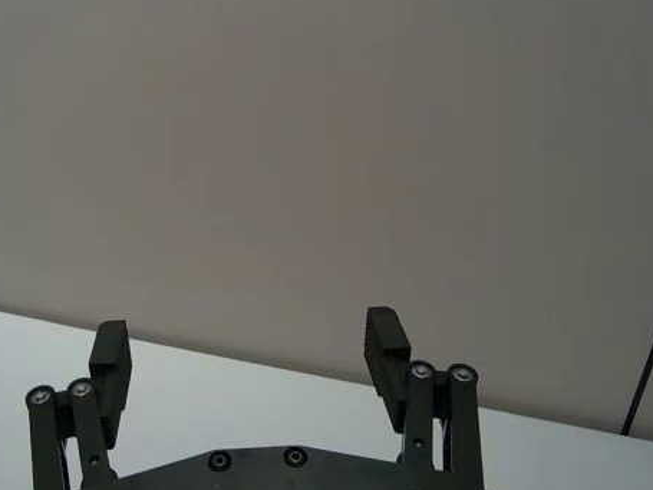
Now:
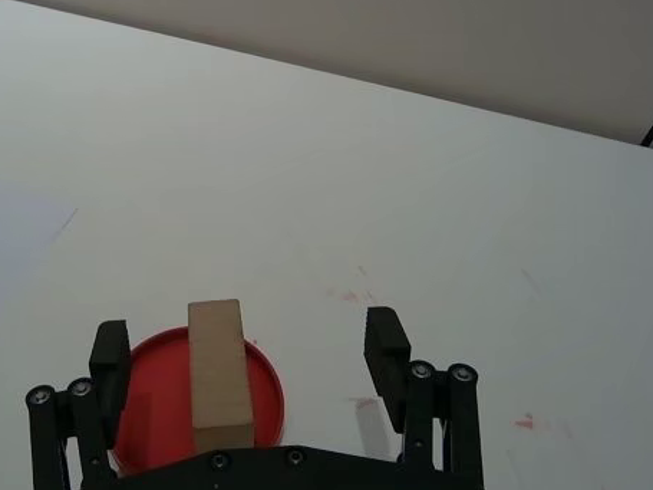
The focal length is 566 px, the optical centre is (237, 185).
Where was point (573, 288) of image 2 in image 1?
out of view
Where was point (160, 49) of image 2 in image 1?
[190, 371]
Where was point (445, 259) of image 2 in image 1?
out of view
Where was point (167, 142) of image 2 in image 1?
hidden
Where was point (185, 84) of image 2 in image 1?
[222, 411]
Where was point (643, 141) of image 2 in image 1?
[622, 428]
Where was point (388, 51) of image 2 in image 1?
hidden
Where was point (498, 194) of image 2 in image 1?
out of view
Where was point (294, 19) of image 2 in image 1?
[308, 338]
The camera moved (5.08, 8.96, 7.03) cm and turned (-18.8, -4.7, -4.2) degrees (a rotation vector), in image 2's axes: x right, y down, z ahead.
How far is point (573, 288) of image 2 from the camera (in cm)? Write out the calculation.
Same point in image 1: out of view, so can't triangulate
Depth ≈ 26.1 cm
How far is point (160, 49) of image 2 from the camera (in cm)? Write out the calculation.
Same point in image 1: (190, 371)
Lens distortion: small
With the camera's turn undone = (190, 371) rotated by (18.8, 4.7, 4.2) degrees = (232, 177)
Shift in y = 177 - 49 = 128 px
Pixels from centre = 177 - 185 = -8 px
Depth = (focal length × move down - pixels from centre × move ahead) / shift = (566 × 8.96 - (-8) × 7.03) / 128 = (5071.36 - (-56.24)) / 128 = 5127.6 / 128 = 40.1 cm
